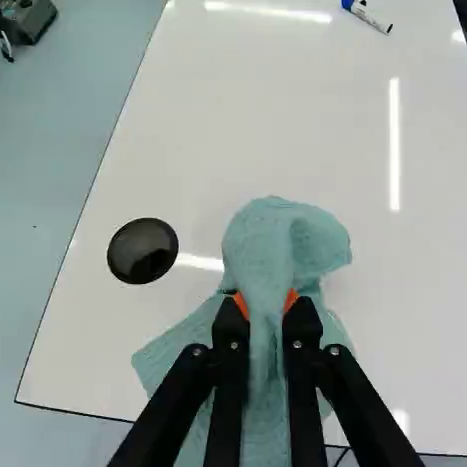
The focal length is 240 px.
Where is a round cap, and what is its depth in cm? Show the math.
Pixel: (142, 250)
Endpoints: (107, 251), (178, 251)
Apparent size = 178 - 107 = 71 px
Physical size ≈ 9.1 cm
Depth = focal length · physical size / apparent size = 240 · 9.1 / 71 = 30.8 cm
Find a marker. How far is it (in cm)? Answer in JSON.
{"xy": [367, 16], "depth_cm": 44.8}
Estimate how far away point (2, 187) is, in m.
1.183
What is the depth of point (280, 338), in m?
0.133
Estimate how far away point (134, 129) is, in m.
0.368
